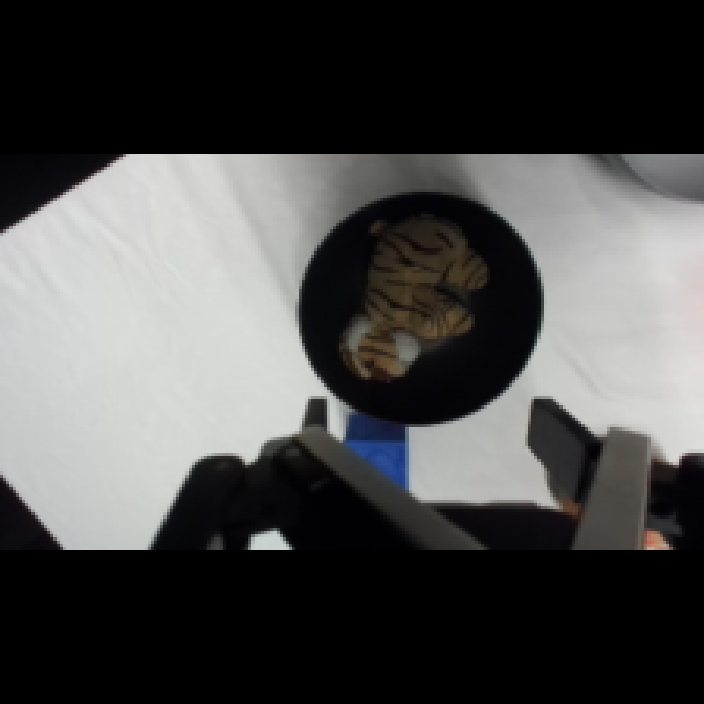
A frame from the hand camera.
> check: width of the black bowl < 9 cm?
no
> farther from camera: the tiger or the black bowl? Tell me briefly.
Probably the black bowl.
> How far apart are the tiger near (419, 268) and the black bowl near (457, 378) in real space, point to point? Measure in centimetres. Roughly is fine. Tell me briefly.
Best guess: 10 cm.
